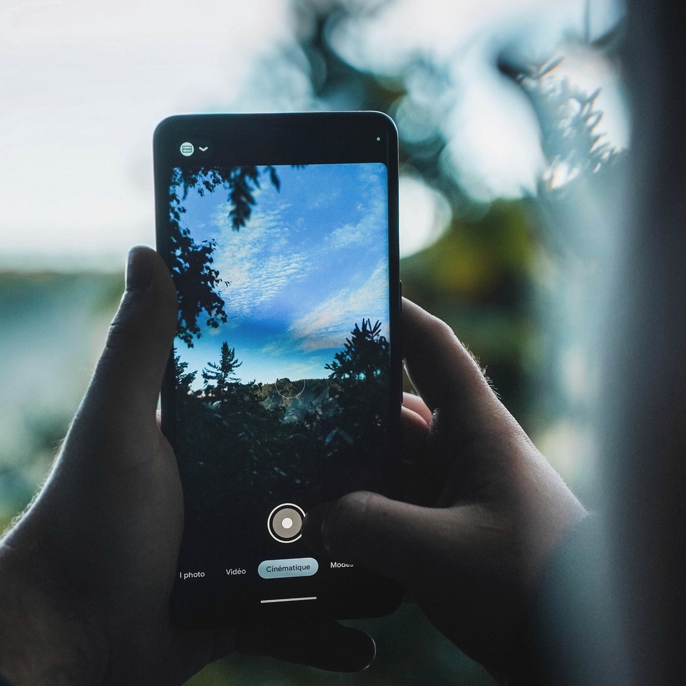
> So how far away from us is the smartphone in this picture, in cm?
28.9
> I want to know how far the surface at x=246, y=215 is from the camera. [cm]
28.9
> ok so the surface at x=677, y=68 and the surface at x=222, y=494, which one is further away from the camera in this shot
surface at x=222, y=494
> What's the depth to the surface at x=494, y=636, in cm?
25.9
